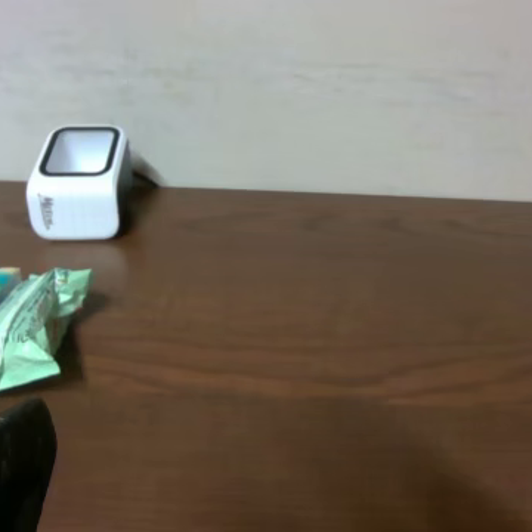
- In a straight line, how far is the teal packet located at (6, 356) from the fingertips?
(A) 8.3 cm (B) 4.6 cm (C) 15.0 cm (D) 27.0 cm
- D
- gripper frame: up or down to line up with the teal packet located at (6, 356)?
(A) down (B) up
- A
